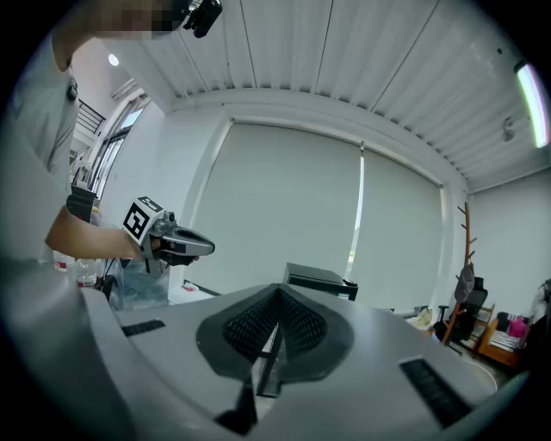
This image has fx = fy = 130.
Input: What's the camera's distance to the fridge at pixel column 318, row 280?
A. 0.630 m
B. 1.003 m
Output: A
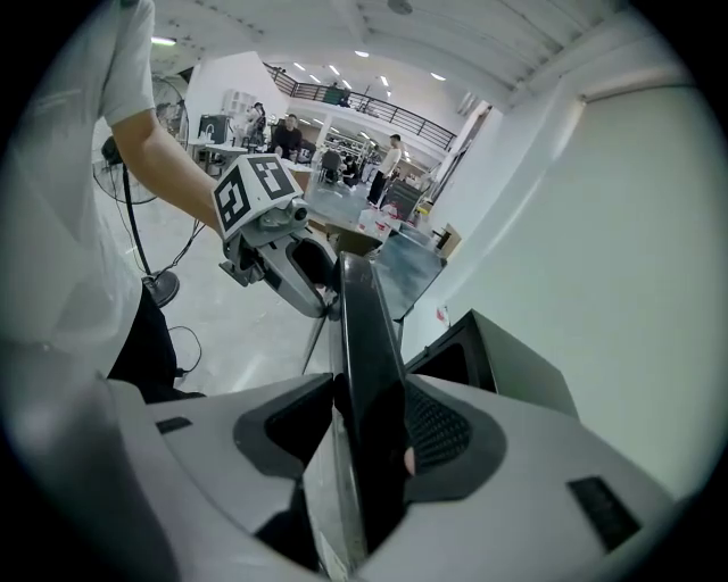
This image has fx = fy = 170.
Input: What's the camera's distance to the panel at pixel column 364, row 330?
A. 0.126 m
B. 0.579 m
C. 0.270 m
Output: A
